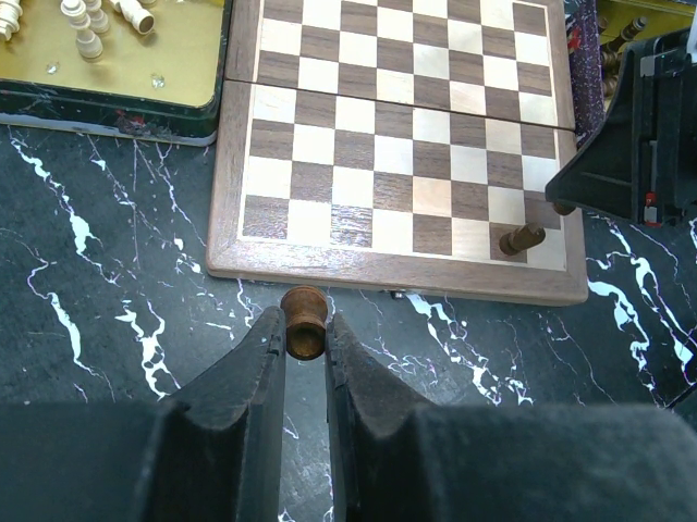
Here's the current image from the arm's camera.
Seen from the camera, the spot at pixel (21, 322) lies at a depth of twenty-nine centimetres.
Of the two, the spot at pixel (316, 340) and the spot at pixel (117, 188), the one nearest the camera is the spot at pixel (316, 340).
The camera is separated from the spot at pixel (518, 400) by thirty-seven centimetres.
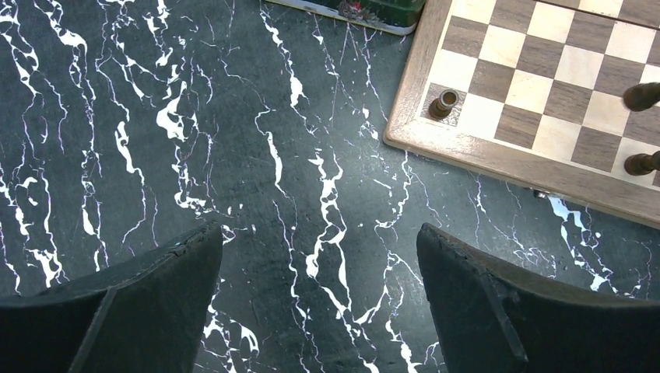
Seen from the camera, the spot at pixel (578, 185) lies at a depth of twenty-six centimetres.
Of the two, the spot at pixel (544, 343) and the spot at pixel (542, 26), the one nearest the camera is the spot at pixel (544, 343).
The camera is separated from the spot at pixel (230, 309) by thirty-one centimetres.
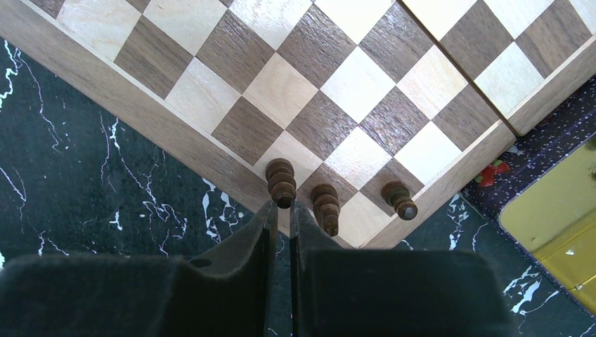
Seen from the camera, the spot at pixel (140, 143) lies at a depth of twenty centimetres.
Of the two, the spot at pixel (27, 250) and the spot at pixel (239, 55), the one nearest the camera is the spot at pixel (239, 55).
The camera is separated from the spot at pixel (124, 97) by seventeen centimetres.
